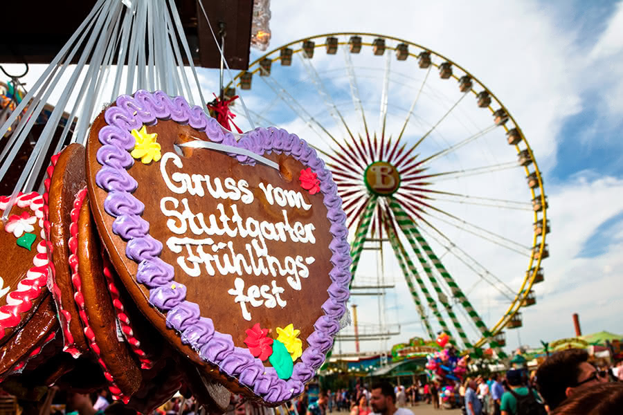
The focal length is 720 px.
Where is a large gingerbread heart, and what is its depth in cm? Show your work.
Location: (222, 240)
Edge pixels: (117, 99), (316, 367)
Size in the image = √((316 − 117)² + (367 − 99)²) = 334 px
Physical size ≈ 28.0 cm
Distance from the camera = focal length × physical size / size in the image = 720 × 28.0 / 334 = 60.4 cm
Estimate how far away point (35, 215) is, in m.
0.642
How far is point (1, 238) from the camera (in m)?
0.624
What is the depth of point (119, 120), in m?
0.585
